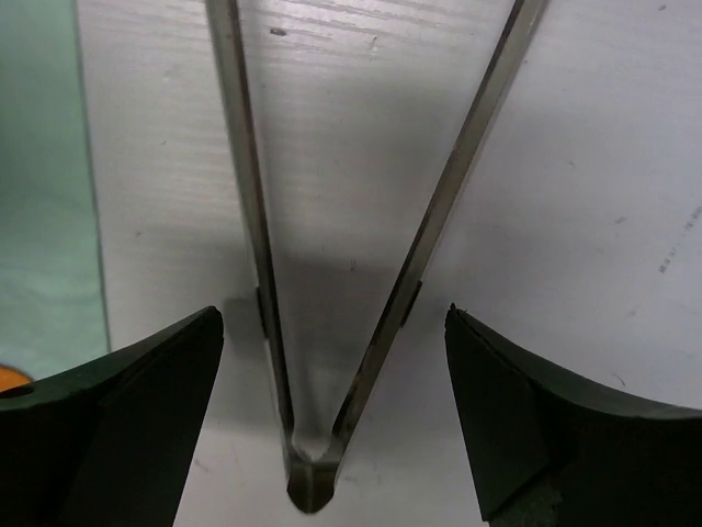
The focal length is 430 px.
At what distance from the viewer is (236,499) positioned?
0.635ft

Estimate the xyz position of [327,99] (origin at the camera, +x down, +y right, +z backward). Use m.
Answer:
(-0.049, -0.007, -0.123)

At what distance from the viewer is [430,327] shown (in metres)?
0.155

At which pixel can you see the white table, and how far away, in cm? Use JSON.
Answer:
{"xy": [603, 165], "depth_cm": 13.1}

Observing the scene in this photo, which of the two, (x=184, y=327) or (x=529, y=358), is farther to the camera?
(x=184, y=327)

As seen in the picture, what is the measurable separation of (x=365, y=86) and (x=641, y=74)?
7.8cm

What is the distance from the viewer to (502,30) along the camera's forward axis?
116 millimetres

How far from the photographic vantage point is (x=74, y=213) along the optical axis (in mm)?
137

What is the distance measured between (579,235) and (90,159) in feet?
0.515

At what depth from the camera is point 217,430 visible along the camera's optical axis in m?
0.177

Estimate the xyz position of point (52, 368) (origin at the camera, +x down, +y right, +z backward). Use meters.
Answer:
(0.038, -0.115, -0.163)

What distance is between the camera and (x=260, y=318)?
15.4 cm

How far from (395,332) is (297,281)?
4.0 cm

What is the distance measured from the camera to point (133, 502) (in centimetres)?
9.0

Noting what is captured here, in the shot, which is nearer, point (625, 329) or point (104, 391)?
point (104, 391)

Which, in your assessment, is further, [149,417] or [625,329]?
[625,329]

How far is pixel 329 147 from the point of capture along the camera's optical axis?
129mm

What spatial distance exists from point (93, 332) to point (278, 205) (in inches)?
3.38
